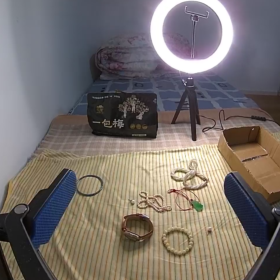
In reality, the black bag at column 122, row 117 is 14.7 centimeters wide.
The image puts the black bag at column 122, row 117 at a depth of 57.9 centimeters.
Judging from the image, the black bag at column 122, row 117 is about 24.2 centimeters long.
